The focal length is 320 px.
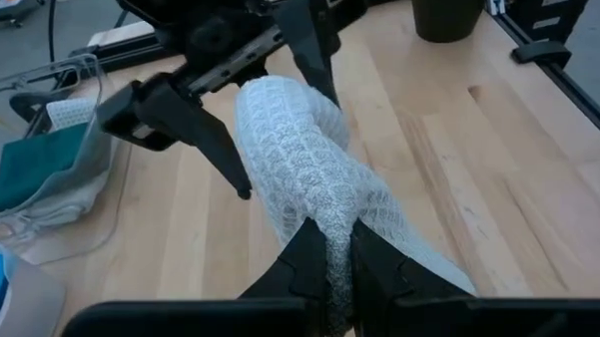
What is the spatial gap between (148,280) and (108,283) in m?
0.047

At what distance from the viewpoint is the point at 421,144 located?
36.1 centimetres

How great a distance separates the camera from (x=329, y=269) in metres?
0.086

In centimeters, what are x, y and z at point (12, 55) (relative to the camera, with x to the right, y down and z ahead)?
(-267.6, -105.4, 298.0)

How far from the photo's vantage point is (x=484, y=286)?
261 millimetres

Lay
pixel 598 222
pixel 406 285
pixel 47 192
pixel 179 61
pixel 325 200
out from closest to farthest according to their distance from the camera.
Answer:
pixel 406 285 < pixel 325 200 < pixel 598 222 < pixel 47 192 < pixel 179 61

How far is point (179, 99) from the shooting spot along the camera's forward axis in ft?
0.608

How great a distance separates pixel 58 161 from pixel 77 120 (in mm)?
97

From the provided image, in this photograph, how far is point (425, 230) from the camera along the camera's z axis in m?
0.300

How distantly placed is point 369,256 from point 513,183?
302mm

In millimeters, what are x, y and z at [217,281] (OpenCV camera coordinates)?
(-80, 110, 311)

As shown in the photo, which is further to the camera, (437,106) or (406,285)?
(437,106)

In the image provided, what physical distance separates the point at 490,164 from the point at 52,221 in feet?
1.610

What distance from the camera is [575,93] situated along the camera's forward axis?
359 millimetres

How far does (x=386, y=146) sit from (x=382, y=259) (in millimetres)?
311

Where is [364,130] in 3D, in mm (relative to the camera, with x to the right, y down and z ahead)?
(78, -46, 391)

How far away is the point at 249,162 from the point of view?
119 millimetres

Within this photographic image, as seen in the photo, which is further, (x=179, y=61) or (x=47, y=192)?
(x=179, y=61)

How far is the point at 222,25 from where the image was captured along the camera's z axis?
0.186m

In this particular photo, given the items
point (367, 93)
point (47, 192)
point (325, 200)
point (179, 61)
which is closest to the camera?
point (325, 200)

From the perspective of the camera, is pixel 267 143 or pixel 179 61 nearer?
pixel 267 143

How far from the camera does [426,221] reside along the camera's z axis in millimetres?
305

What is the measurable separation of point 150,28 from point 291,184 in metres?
0.702
